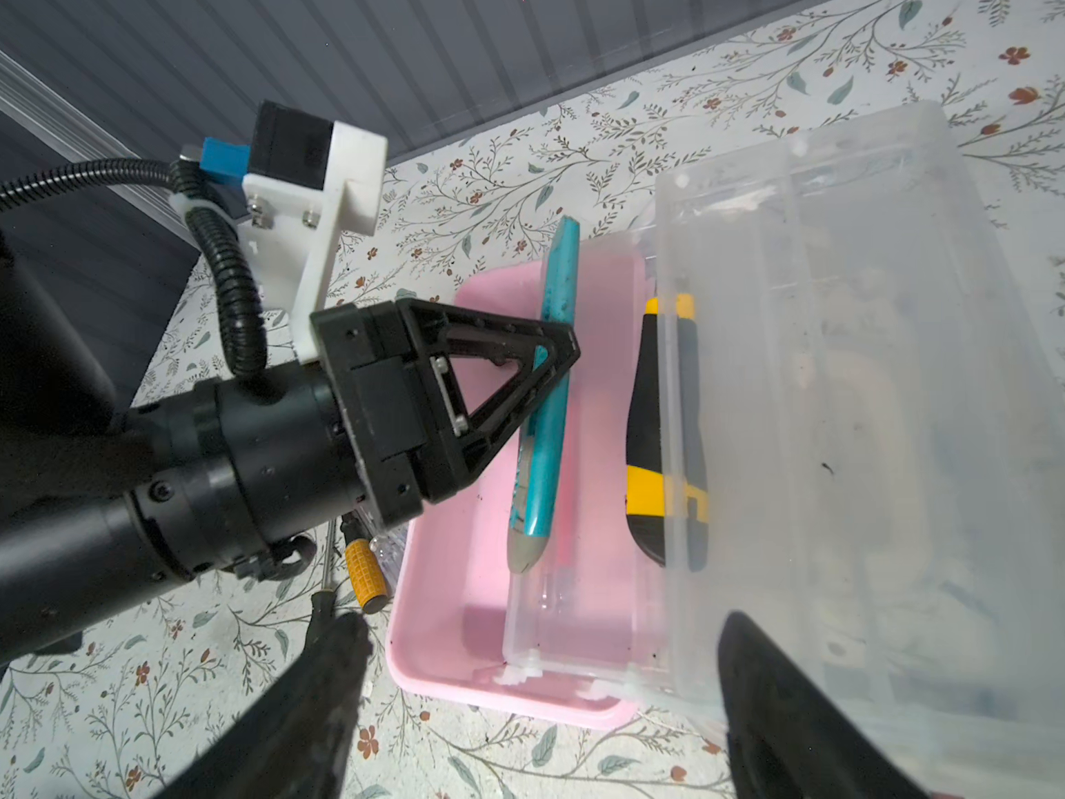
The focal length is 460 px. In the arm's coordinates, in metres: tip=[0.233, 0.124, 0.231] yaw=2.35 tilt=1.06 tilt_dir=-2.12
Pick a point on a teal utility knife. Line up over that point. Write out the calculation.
Teal utility knife: at (544, 455)
Where the gripper would land: (691, 658)
Error right in the picture ~ -0.035 m
Error up in the picture ~ 0.074 m
Picture right, in the arm's axes = (cos(yaw), sin(yaw)) = (cos(2.35), sin(2.35)) = (-0.703, 0.711)
Picture up, in the arm's axes = (-sin(yaw), cos(yaw)) = (-0.711, -0.703)
Move = error right * picture right + error up * picture up = -0.035 * (-0.703, 0.711) + 0.074 * (-0.711, -0.703) = (-0.028, -0.077) m
Target = tip + move = (0.233, 0.124) + (-0.028, -0.077) = (0.205, 0.047) m
Length of the move = sqrt((-0.028)**2 + (-0.077)**2) = 0.082 m
Already lined up (within 0.02 m)? 0.082 >= 0.02, so no
